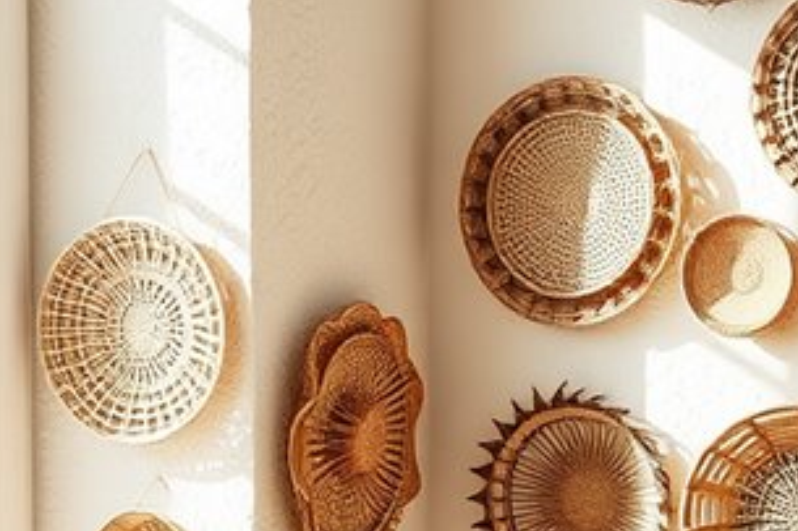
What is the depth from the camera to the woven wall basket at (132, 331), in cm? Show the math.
Edge pixels: (128, 216), (128, 444)
Physical span across the line of sight ≈ 31.5 cm
Span in pixels = 444 - 216 = 228 px
Focal length ≈ 1980 px
Distance from the camera = focal length * physical span / span in pixels = 1980 * 31.5 / 228 = 273.6 cm
